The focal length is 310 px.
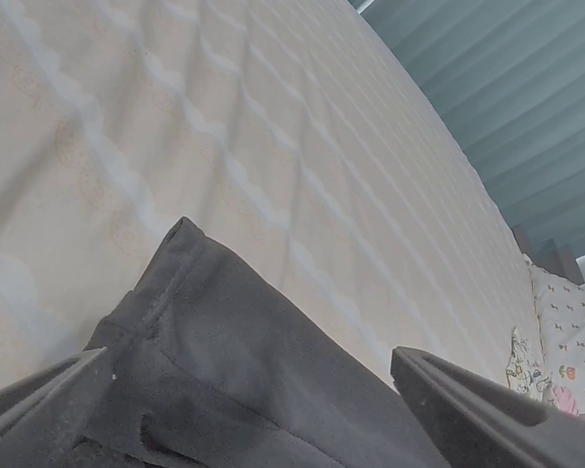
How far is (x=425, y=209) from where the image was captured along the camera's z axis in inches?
18.74

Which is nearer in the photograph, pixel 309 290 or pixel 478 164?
pixel 309 290

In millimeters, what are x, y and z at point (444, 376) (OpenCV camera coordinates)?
(41, 38, 76)

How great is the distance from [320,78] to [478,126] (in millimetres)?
1336

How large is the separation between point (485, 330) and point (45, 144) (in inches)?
24.99

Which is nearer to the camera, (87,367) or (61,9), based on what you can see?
(87,367)

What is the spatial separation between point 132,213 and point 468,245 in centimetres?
63.4

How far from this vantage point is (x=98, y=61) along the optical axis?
0.513ft

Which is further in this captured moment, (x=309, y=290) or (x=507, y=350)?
(x=507, y=350)

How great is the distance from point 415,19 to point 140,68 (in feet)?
4.802

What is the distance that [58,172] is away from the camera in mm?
122

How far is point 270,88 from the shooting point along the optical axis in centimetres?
28.9

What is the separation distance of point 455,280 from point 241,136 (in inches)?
15.80

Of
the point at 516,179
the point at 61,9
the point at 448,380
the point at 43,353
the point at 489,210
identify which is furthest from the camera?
the point at 516,179

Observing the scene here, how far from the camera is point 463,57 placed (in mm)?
1191

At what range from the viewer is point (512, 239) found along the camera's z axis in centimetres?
120.9

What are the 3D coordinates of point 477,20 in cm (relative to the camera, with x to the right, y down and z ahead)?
(85.4, -90.5, 107.1)

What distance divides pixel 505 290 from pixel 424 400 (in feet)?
2.767

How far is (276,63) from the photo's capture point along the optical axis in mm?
322

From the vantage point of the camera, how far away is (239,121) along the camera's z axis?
23.3cm

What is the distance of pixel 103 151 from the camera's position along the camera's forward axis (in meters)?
0.144

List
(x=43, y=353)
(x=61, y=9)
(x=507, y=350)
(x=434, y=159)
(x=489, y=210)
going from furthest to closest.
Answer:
(x=489, y=210), (x=434, y=159), (x=507, y=350), (x=61, y=9), (x=43, y=353)

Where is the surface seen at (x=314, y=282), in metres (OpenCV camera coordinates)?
(0.017, 0.035, 0.225)
